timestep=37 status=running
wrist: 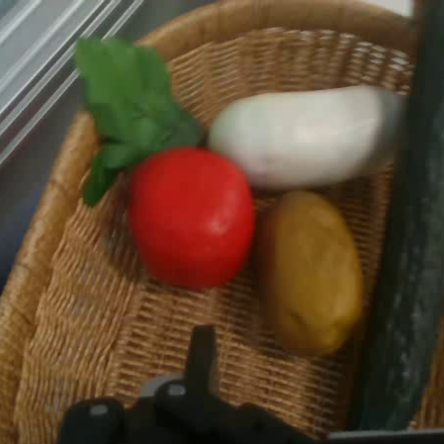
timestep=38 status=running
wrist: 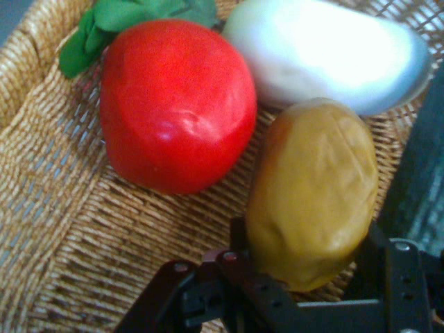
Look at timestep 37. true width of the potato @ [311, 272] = 0.052 meters
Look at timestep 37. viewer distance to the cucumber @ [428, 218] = 0.304 meters
